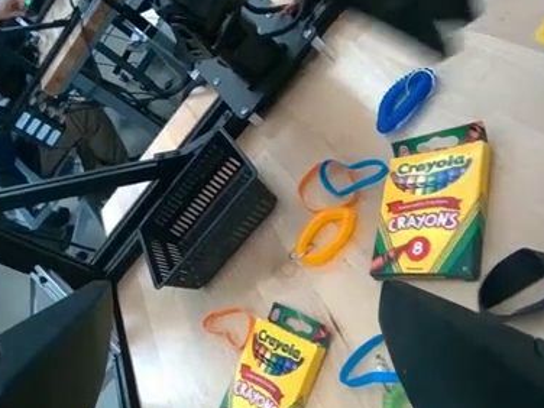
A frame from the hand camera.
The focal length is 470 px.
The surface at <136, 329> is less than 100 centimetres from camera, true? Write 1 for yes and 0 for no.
1

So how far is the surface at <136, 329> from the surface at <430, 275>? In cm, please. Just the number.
36.5

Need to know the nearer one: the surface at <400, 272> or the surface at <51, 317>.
surface at <51, 317>

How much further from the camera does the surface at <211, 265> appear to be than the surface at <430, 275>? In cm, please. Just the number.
14.9

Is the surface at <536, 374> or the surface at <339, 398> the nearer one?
surface at <536, 374>

